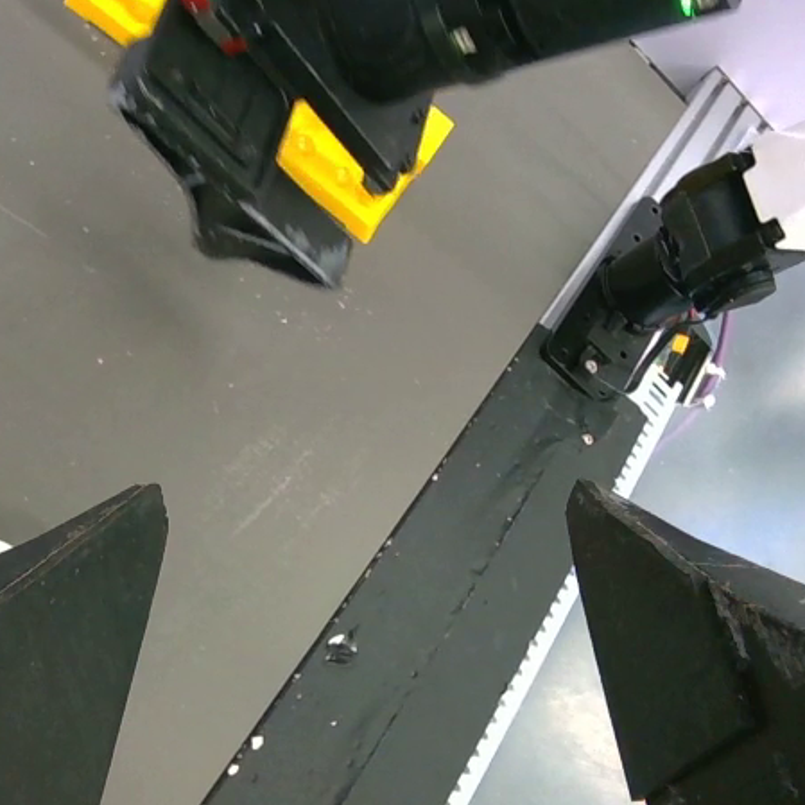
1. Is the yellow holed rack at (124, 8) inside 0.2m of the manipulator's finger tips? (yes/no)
No
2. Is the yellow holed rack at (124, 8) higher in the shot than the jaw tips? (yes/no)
Yes
